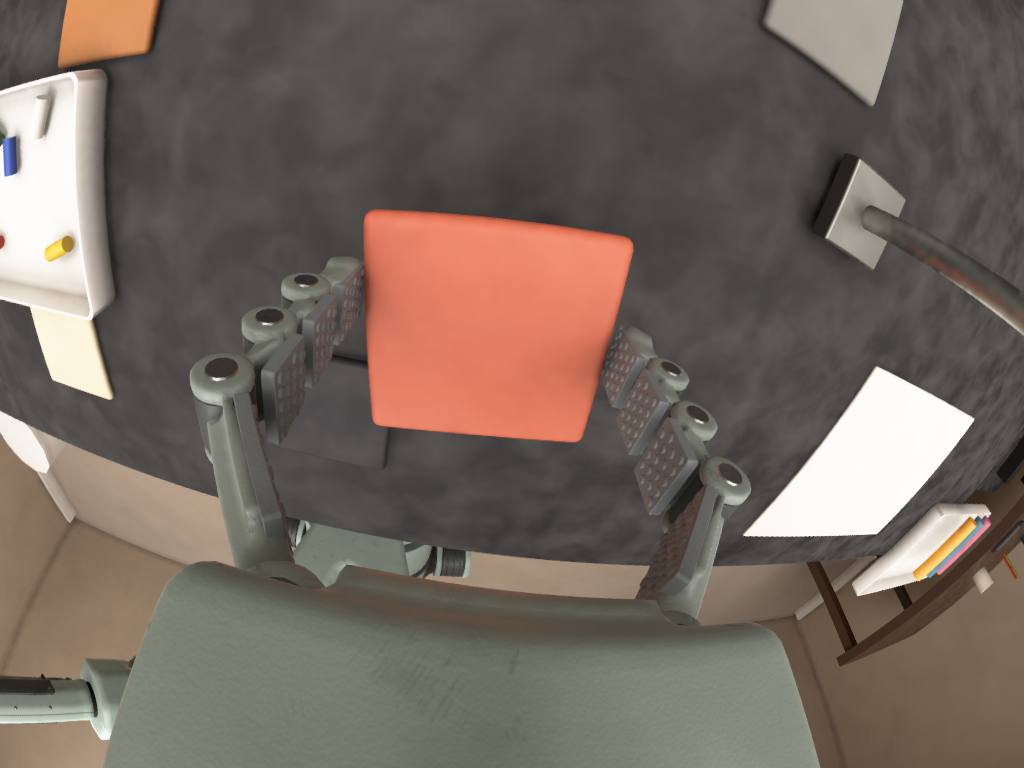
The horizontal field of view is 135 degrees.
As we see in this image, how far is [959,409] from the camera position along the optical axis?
317 mm

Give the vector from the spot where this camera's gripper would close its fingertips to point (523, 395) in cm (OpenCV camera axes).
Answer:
(1.2, 2.3, 1.9)

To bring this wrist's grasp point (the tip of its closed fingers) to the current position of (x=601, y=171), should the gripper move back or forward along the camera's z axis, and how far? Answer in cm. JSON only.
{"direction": "forward", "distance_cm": 4.7}

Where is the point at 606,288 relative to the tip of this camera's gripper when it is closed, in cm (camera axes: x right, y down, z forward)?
(4.0, -1.4, -0.6)

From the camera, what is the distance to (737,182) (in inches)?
7.73

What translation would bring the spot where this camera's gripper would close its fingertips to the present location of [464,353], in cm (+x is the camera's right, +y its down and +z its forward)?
(-0.9, 0.7, 0.8)

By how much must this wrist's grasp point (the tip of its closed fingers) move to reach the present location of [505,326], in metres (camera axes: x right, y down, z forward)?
(0.006, -0.002, 0.002)

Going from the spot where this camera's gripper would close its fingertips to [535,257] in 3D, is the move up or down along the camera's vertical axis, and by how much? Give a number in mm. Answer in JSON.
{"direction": "up", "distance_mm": 22}

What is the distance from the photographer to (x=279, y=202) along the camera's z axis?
7.62 inches

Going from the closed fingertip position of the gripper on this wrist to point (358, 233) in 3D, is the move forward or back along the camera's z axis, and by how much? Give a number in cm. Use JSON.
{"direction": "forward", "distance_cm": 6.0}

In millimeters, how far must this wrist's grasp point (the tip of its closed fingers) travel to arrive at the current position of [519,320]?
11

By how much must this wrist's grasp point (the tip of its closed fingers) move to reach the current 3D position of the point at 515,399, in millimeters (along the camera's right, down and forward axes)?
(9, 24, 20)

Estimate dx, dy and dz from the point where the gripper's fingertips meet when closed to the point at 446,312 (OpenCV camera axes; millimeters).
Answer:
(-14, -6, -2)

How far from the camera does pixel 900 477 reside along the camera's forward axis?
14.54 inches

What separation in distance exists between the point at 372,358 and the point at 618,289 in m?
0.092

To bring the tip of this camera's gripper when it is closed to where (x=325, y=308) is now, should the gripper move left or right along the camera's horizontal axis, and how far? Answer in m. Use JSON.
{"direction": "left", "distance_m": 0.043}

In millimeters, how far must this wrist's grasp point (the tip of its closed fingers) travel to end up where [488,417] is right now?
40

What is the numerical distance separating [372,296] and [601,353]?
8.4 centimetres

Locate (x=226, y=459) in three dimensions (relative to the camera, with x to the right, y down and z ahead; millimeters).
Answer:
(-53, 14, 68)

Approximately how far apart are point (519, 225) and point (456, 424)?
83mm
